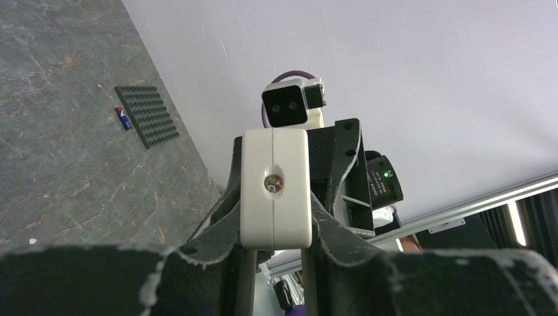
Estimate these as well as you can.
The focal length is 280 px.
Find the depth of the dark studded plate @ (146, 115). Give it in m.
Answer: I'd say 0.57 m.
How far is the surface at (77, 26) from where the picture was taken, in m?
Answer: 0.49 m, roughly.
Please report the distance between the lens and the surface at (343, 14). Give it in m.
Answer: 0.70 m, roughly.
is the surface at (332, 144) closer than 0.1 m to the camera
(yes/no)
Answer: no
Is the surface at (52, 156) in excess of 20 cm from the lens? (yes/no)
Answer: yes
